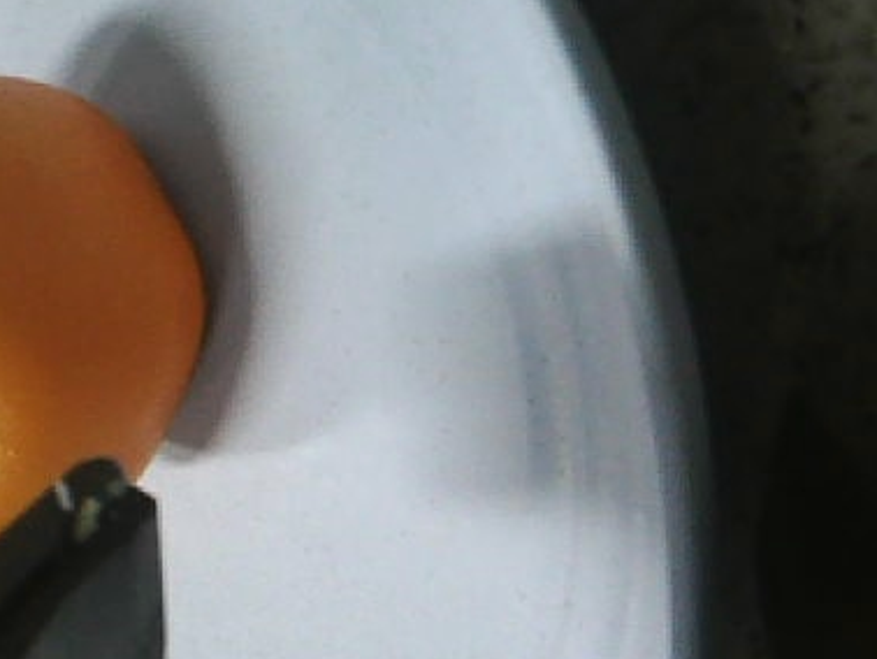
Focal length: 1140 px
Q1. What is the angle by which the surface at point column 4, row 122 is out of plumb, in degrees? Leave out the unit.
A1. 8

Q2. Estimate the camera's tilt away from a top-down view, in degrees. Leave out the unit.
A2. 41

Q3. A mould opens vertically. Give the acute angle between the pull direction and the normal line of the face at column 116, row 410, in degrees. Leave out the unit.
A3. 81

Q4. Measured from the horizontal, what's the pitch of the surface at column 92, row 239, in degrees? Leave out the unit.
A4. 89

